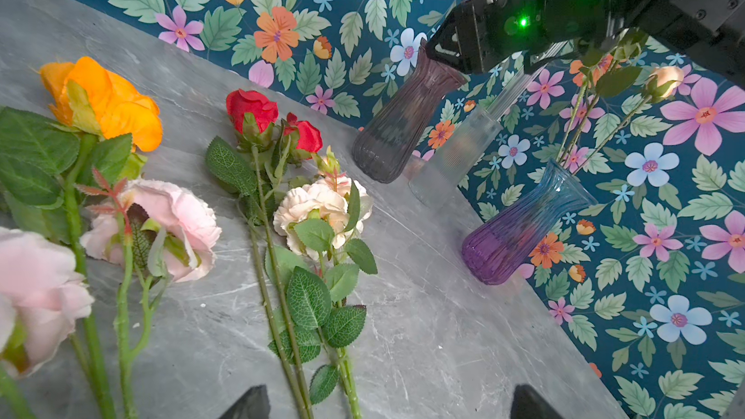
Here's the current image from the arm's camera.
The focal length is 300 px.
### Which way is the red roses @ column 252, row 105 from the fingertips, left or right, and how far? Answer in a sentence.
The horizontal offset in the image from the tool tip to the red roses @ column 252, row 105 is 5.9 inches to the left.

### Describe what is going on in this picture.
Several flowers with green stems, in orange, pink, red and cream, lie on a grey surface. Nearby are some vases, one of which already holds a few stems, in front of a dark floral backdrop. Part of a black robotic device with a green light reaches in at the top right.

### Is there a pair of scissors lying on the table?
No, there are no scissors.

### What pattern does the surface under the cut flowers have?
It has a grey marble-like pattern with lighter streaks.

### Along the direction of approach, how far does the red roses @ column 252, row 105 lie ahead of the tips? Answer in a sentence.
The forward offset of the red roses @ column 252, row 105 from the gripper's fingertips along the gripper's pointing direction is 11.5 inches.

